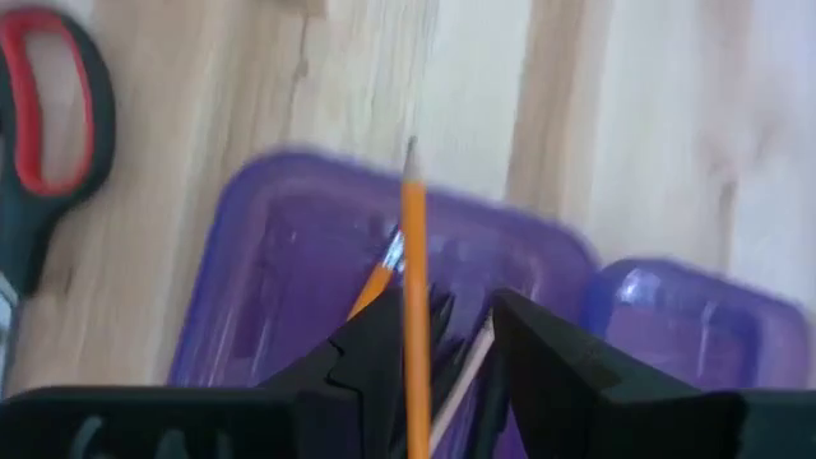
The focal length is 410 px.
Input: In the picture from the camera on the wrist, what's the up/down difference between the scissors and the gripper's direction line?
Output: up 1.7 cm
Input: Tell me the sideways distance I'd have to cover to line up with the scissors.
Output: left 14.0 cm
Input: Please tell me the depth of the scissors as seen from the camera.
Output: approx. 14.1 cm
